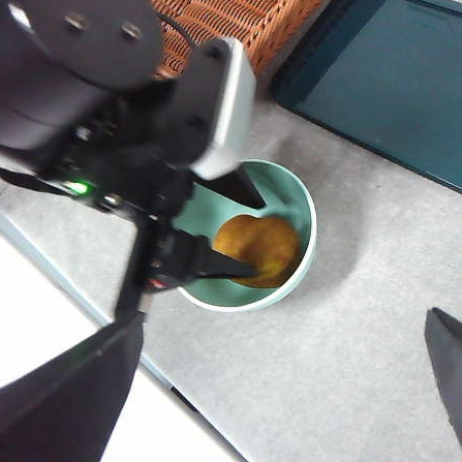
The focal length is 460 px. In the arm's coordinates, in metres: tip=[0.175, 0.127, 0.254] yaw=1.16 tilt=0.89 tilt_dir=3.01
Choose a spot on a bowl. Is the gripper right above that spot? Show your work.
Bowl: pixel (297, 209)
Where the gripper would land: (389, 405)
Offset right in the picture ≈ -0.055 m
Offset up in the picture ≈ 0.142 m
Picture right, in the arm's axes = (cos(yaw), sin(yaw)) = (cos(1.16), sin(1.16)) = (0.399, 0.917)
Picture up, in the arm's axes = (-sin(yaw), cos(yaw)) = (-0.917, 0.399)
Move = offset right × picture right + offset up × picture up = -0.055 × (0.399, 0.917) + 0.142 × (-0.917, 0.399) = (-0.152, 0.006) m
Target = tip + move = (0.175, 0.127) + (-0.152, 0.006) = (0.023, 0.133) m
Length of the move = √((-0.152)² + 0.006²) = 0.152 m
Lined up (within 0.02 m)? 0.152 ≥ 0.02, so no
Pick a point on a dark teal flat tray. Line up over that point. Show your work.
Dark teal flat tray: pixel (441, 90)
Where the gripper would land: (389, 405)
Offset right in the picture ≈ 0.069 m
Offset up in the picture ≈ 0.248 m
Picture right, in the arm's axes = (cos(yaw), sin(yaw)) = (cos(1.16), sin(1.16)) = (0.399, 0.917)
Picture up, in the arm's axes = (-sin(yaw), cos(yaw)) = (-0.917, 0.399)
Move = offset right × picture right + offset up × picture up = 0.069 × (0.399, 0.917) + 0.248 × (-0.917, 0.399) = (-0.200, 0.162) m
Target = tip + move = (0.175, 0.127) + (-0.200, 0.162) = (-0.025, 0.289) m
Length of the move = √((-0.200)² + 0.162²) = 0.257 m
Lined up to begin with (within 0.02 m)? 0.257 ≥ 0.02, so no
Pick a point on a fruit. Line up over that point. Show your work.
Fruit: pixel (255, 248)
Where the gripper would land: (389, 405)
Offset right in the picture ≈ -0.082 m
Offset up in the picture ≈ 0.104 m
Picture right, in the arm's axes = (cos(yaw), sin(yaw)) = (cos(1.16), sin(1.16)) = (0.399, 0.917)
Picture up, in the arm's axes = (-sin(yaw), cos(yaw)) = (-0.917, 0.399)
Move = offset right × picture right + offset up × picture up = -0.082 × (0.399, 0.917) + 0.104 × (-0.917, 0.399) = (-0.128, -0.034) m
Target = tip + move = (0.175, 0.127) + (-0.128, -0.034) = (0.047, 0.093) m
Length of the move = √((-0.128)² + (-0.034)²) = 0.132 m
Lined up to begin with (within 0.02 m)? 0.132 ≥ 0.02, so no
